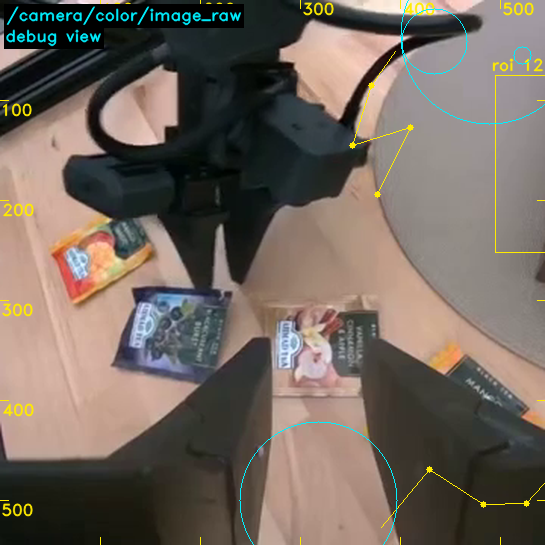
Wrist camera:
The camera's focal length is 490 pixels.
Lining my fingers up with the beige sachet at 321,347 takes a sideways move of 2.0 cm to the right.
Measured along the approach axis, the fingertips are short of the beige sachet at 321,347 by 17.9 cm.
